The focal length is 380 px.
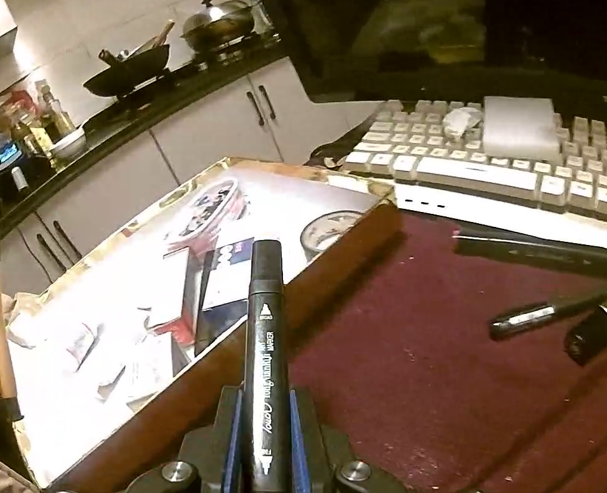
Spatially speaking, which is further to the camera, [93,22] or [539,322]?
[93,22]

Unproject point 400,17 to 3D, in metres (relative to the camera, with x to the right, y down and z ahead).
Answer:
(0.100, -0.229, 0.322)

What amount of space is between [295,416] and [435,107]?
35.8 centimetres

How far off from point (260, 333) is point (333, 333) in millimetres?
114

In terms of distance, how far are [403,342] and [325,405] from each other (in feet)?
0.19

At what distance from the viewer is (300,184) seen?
0.35 m

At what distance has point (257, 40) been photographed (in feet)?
4.71

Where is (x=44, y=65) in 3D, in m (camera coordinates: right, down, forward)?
(-0.921, -0.715, 1.067)

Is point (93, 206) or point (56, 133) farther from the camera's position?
point (56, 133)

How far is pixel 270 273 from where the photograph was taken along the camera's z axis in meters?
0.15

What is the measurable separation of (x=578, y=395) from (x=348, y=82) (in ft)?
1.28

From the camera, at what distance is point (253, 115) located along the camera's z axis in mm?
1206

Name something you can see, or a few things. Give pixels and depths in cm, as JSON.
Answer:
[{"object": "keyboard", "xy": [488, 169], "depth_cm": 28.0}, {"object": "maroon cloth", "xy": [488, 405], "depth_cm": 16.6}, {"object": "black marker", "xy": [267, 324], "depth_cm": 13.2}, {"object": "yellow pen", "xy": [0, 349], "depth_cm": 13.3}]

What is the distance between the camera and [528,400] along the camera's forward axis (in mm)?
160

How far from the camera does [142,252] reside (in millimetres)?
348

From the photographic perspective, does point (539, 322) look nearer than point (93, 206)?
Yes

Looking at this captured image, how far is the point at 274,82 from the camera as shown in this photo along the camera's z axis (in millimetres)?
1234

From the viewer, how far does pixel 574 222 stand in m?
0.23
